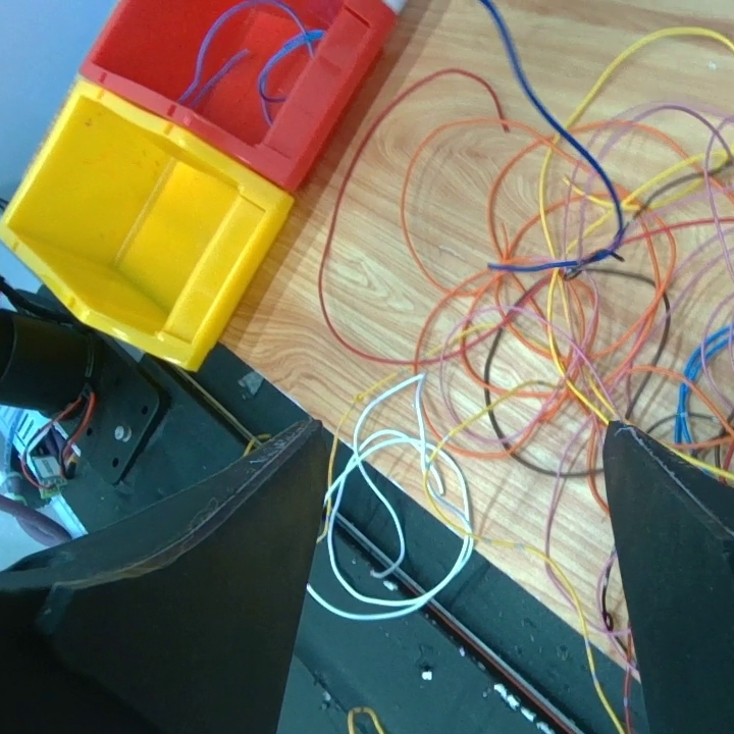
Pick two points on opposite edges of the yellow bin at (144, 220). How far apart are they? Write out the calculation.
True size ~ 12.1 cm
Opposite edges: (86, 323), (190, 133)
Size in the image = sqrt((190 - 86)**2 + (323 - 133)**2) = 217 px
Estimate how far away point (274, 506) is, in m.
0.112
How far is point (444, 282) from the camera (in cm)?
34.9
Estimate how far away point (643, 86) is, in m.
0.320
